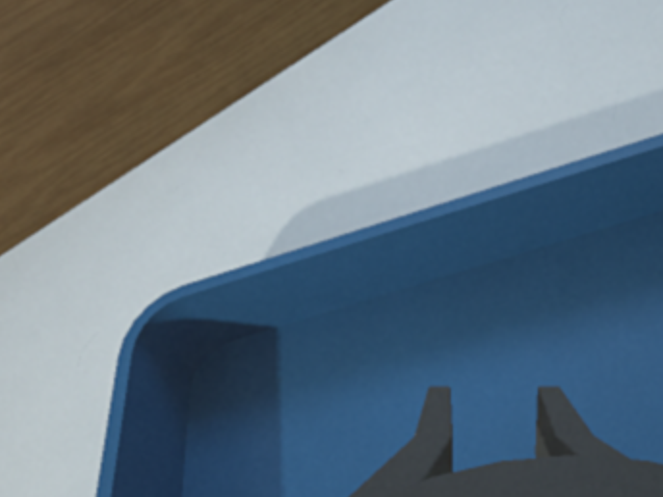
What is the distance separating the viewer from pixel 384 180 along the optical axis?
308 millimetres

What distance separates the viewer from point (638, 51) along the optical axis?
11.52 inches

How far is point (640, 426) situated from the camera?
18.8 centimetres

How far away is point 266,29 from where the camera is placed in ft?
2.015

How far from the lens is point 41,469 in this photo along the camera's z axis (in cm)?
28.5

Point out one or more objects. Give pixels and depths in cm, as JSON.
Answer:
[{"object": "tray", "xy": [606, 301], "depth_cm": 21.9}]

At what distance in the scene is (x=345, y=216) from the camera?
30.3 cm

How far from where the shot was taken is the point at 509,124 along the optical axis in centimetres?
29.7
